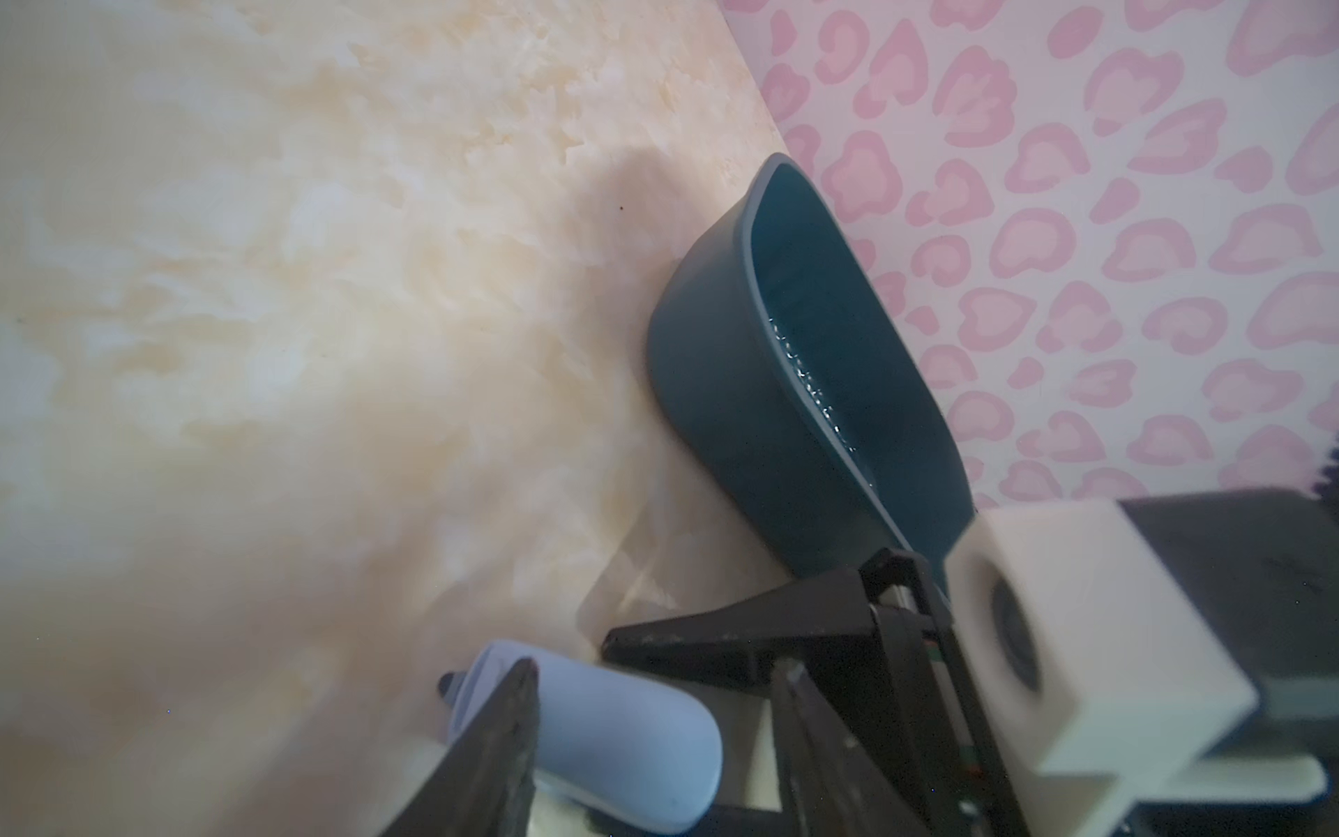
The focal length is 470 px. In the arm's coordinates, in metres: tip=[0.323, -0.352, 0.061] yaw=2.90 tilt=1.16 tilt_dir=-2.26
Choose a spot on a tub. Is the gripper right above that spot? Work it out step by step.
Tub: pixel (724, 377)
Going straight down, the gripper lands at: (601, 689)
Error right in the image ≈ 0.051 m
Error up in the image ≈ 0.098 m
Image right, in the arm's axes = (cos(yaw), sin(yaw)) = (cos(2.90), sin(2.90)) = (-0.971, 0.239)
Image up, in the arm's axes = (-sin(yaw), cos(yaw)) = (-0.239, -0.971)
Move = error right × image right + error up × image up = 0.051 × (-0.971, 0.239) + 0.098 × (-0.239, -0.971) = (-0.073, -0.083) m
Goal = tip + move = (0.323, -0.352) + (-0.073, -0.083) = (0.250, -0.435) m
Distance to move = √((-0.073)² + (-0.083)²) = 0.111 m
Lined up (within 0.02 m)? 0.111 ≥ 0.02, so no
